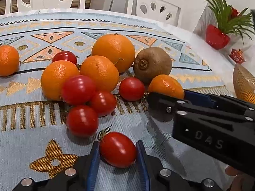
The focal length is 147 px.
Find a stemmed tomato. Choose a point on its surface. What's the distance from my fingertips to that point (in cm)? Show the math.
Where the fingertips would meet: pixel (116, 147), depth ≈ 13.1 cm
Stemmed tomato: pixel (118, 148), depth ≈ 10.9 cm
Forward = object depth − fingertip depth = 10.9 − 13.1 = -2.2 cm
Right of the fingertips ≈ 0.2 cm
Down from the fingertips ≈ -0.5 cm
Straight-line distance = √(forward² + right² + down²) = √((-2.2)² + 0.2² + (-0.5)²) = 2.3 cm
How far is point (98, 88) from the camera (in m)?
0.146
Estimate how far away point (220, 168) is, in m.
0.145
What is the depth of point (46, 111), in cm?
13.6
